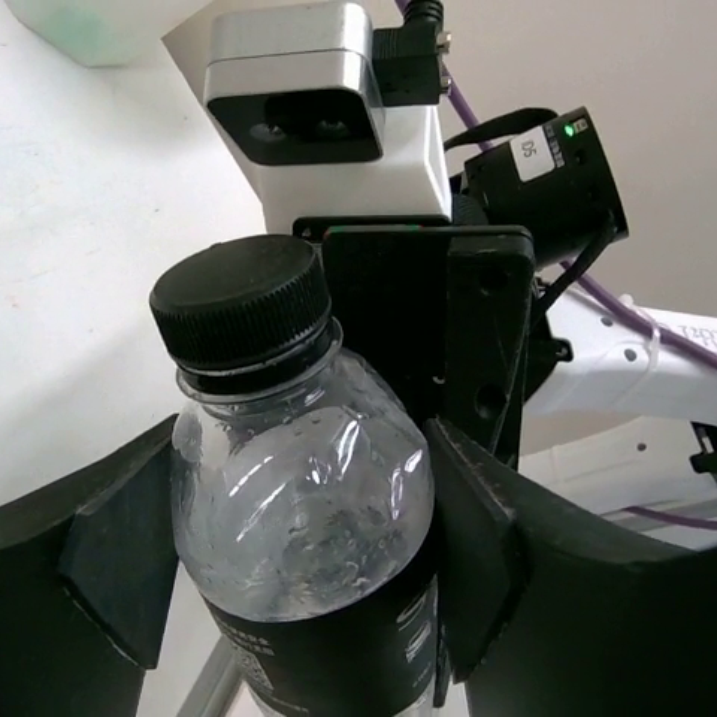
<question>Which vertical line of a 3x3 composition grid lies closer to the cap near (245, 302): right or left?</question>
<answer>Left</answer>
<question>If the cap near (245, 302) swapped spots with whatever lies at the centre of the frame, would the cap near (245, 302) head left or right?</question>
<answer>Right</answer>
